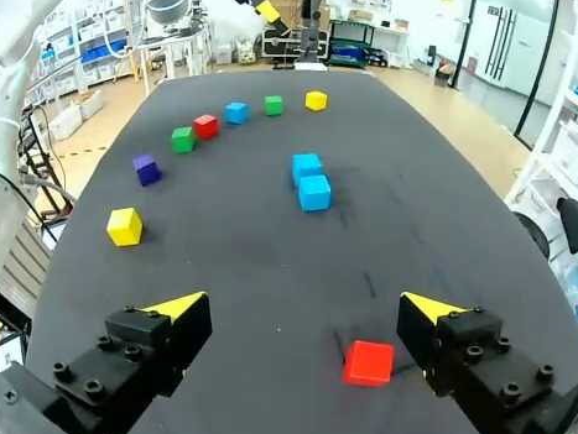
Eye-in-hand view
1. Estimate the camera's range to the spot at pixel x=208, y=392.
0.5 feet from the camera.
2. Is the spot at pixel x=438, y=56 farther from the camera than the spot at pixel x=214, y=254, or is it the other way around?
Probably the spot at pixel x=438, y=56.
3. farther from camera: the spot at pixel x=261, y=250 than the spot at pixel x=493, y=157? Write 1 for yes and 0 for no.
0
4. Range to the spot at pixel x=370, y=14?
Somewhere near 10.6 feet.
